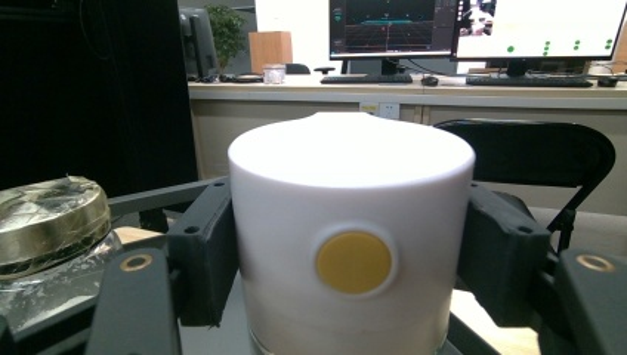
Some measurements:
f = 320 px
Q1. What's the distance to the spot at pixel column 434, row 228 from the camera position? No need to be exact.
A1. Around 3 in.

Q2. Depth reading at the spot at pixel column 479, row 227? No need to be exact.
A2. Around 3 in.

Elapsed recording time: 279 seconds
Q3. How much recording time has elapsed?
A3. 279 seconds

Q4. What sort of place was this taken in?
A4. It looks like an office or lab, with monitors and keyboards on a long desk.

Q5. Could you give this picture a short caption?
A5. A robot gripper holds a white object in a room with computer desks.

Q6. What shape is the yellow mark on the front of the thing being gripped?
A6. It is a round, slightly oval spot.

